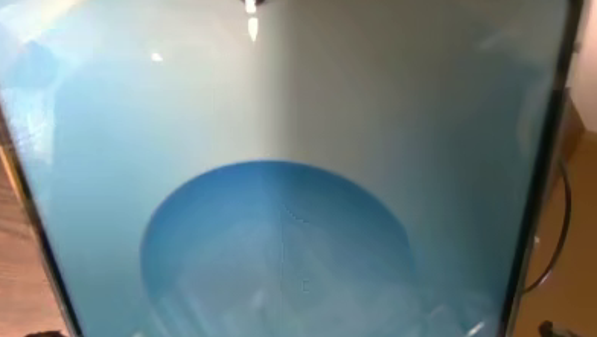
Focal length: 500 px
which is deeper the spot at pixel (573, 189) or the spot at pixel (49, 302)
The spot at pixel (573, 189).

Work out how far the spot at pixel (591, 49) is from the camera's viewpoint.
About 61.1 cm.

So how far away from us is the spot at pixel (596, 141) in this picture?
About 88.0 cm.

